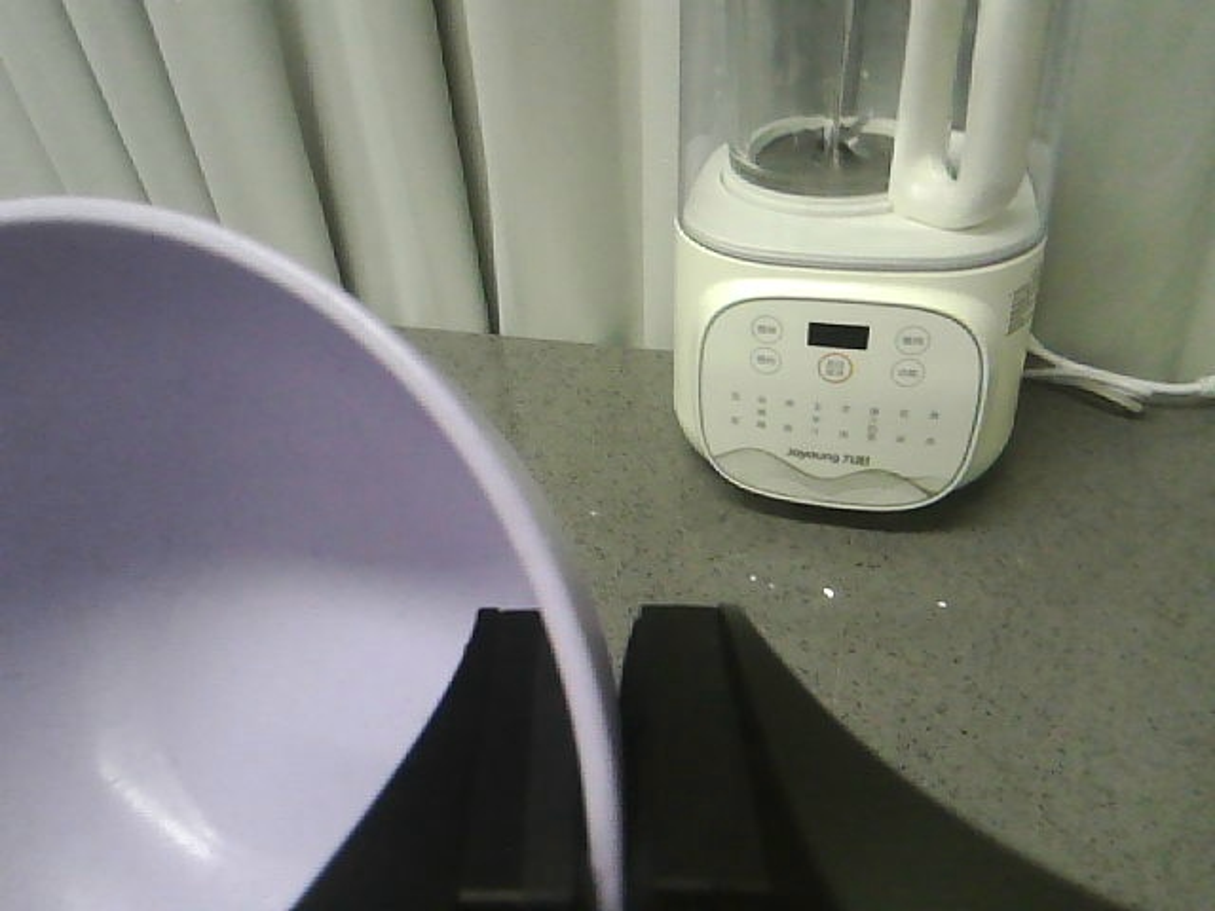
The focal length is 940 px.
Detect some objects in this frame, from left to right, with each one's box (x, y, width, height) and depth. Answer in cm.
- white curtain: [0, 0, 1215, 380]; 68.9 cm
- white blender: [674, 0, 402, 511]; 50.8 cm
- white power cord: [1023, 336, 192, 78]; 62.2 cm

